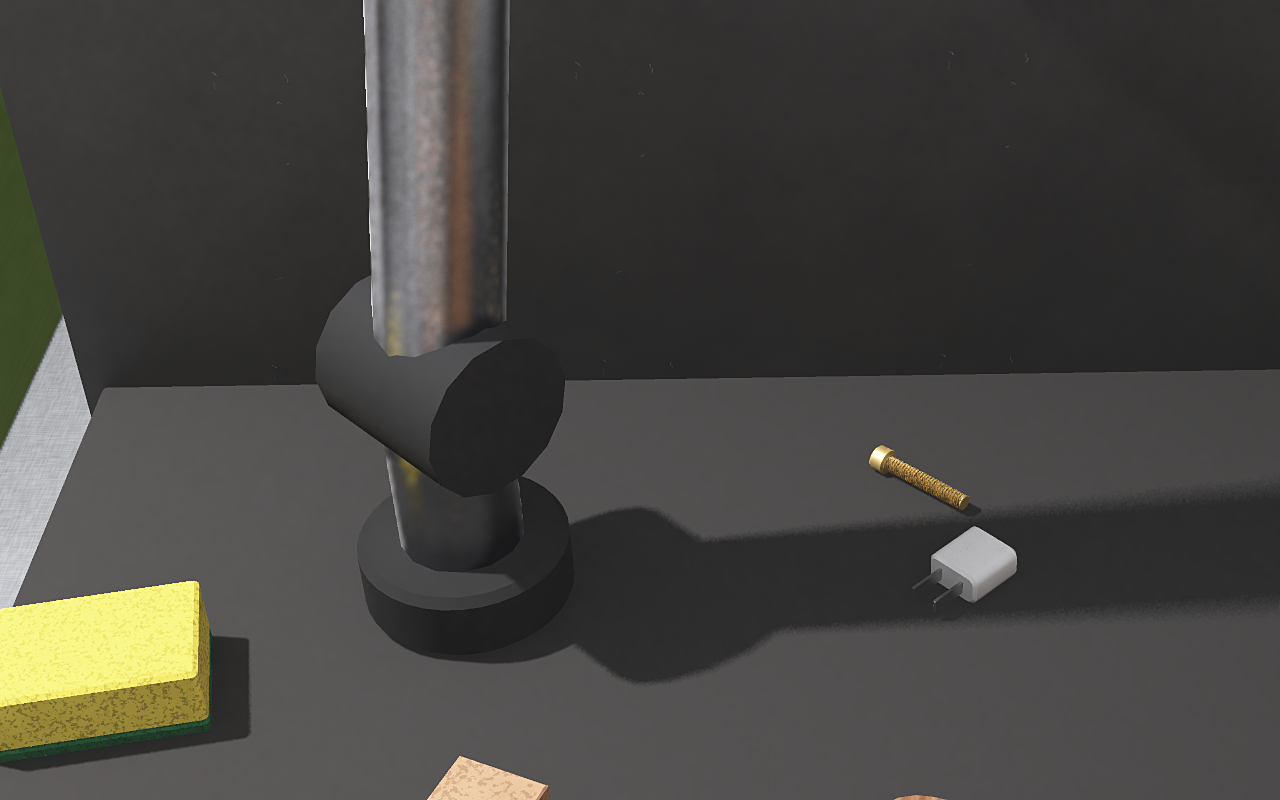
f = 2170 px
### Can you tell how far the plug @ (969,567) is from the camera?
~98.2 cm.

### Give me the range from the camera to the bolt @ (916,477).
~104.7 cm.

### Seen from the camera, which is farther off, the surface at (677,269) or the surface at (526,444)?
The surface at (677,269).

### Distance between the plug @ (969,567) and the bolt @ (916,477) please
~7.7 cm.

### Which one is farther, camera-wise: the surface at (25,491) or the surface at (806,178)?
The surface at (25,491).

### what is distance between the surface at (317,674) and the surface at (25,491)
~163.9 cm.

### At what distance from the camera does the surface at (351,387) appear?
~92.9 cm.

